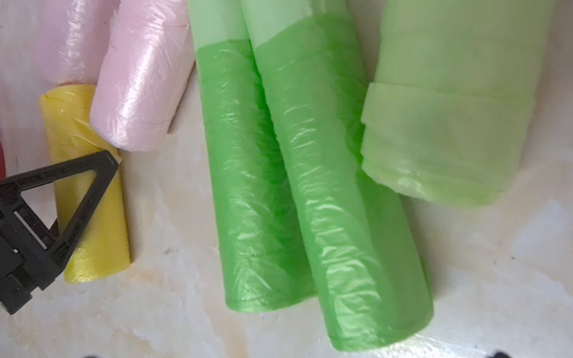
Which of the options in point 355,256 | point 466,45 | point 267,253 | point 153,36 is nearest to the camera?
point 466,45

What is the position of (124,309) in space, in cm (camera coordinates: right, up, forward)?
(-12.9, -9.4, 34.6)

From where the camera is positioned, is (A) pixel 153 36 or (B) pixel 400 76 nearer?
(B) pixel 400 76

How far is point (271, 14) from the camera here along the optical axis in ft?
0.561

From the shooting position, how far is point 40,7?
1.299ft

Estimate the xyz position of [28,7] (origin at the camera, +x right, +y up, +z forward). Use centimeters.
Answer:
(-25.7, 16.1, 41.0)

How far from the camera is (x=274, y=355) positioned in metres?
0.249

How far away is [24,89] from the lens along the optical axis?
43.3 centimetres

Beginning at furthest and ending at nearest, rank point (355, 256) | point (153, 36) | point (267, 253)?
point (153, 36) > point (267, 253) > point (355, 256)

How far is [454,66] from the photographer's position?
0.414 ft

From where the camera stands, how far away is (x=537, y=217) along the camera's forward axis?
0.159 meters

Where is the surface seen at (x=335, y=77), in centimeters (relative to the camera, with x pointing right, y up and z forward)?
(2.0, 3.8, 16.7)

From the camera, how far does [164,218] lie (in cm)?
30.2

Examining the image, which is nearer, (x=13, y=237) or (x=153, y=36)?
(x=153, y=36)

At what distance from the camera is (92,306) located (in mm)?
379

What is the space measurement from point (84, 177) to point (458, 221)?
0.762ft

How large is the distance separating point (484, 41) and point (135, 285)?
0.295 meters

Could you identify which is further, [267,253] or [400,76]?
[267,253]

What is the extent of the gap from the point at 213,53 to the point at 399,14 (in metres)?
0.095

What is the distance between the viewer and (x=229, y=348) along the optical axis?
273mm

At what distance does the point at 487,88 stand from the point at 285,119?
0.077 meters

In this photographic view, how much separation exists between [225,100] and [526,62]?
0.124 m

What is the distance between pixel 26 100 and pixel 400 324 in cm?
42.8
